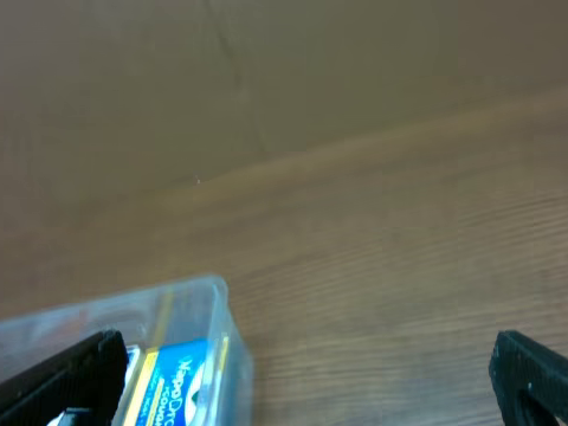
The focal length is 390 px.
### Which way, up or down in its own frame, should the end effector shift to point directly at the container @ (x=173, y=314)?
down

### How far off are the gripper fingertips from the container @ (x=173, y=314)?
approx 26.4 cm

